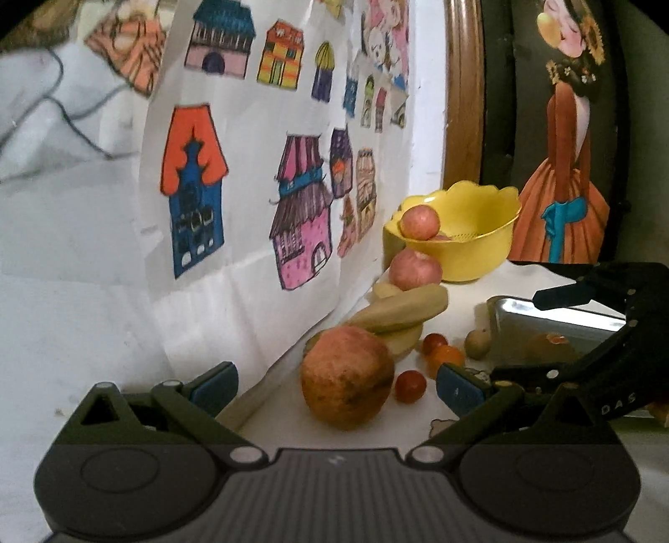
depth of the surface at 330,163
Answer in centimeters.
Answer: 24.4 cm
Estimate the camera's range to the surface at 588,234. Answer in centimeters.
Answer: 88.5 cm
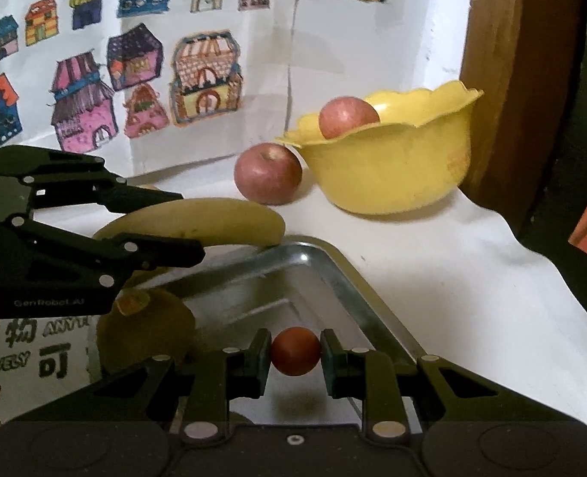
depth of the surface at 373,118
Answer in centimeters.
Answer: 34.7 cm
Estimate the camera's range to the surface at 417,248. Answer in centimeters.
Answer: 30.6 cm
